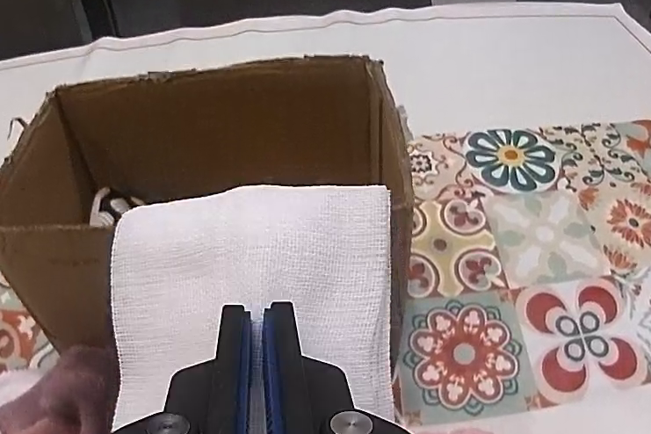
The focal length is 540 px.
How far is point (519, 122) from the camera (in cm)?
51.5
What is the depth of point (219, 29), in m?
0.769
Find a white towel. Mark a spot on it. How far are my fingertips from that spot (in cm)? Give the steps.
Where the fingertips would meet: pixel (258, 327), depth ≈ 12.9 cm
White towel: pixel (253, 248), depth ≈ 14.1 cm
Forward = object depth - fingertip depth = 14.1 - 12.9 = 1.2 cm
Right of the fingertips ≈ -0.1 cm
Down from the fingertips ≈ -1.8 cm
Straight-line distance = √(forward² + right² + down²) = √(1.2² + (-0.1)² + (-1.8)²) = 2.2 cm
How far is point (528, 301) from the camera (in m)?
0.359
